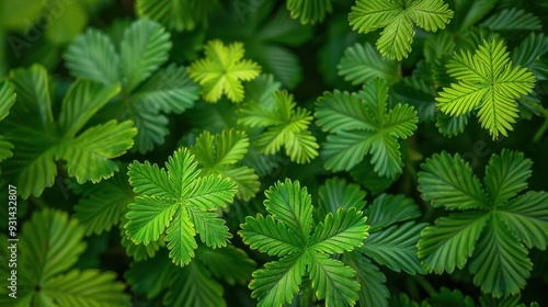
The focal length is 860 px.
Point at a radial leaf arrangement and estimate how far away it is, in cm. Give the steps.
Location: (136, 77)
Edge pixels: (89, 30), (177, 113)
Apparent span = sqrt((177 - 89)^2 + (113 - 30)^2) = 121 px
Real span: about 7.8 cm
Distance from the camera = focal length * real span / apparent span = 860 * 7.8 / 121 = 55.4 cm
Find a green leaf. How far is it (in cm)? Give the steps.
Location: (178, 205)
Edge pixels: (129, 180), (230, 235)
Apparent span = sqrt((230 - 129)^2 + (235 - 180)^2) = 115 px
Real span: about 6.2 cm
Distance from the camera = focal length * real span / apparent span = 860 * 6.2 / 115 = 46.4 cm
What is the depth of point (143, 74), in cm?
55.1
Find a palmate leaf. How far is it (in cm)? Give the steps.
Location: (63, 133)
Edge pixels: (12, 113), (122, 154)
Apparent span = sqrt((122 - 12)^2 + (154 - 113)^2) = 117 px
Real span: about 7.1 cm
Distance from the camera = focal length * real span / apparent span = 860 * 7.1 / 117 = 52.2 cm
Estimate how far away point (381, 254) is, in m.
0.487
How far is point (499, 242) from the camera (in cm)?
48.4
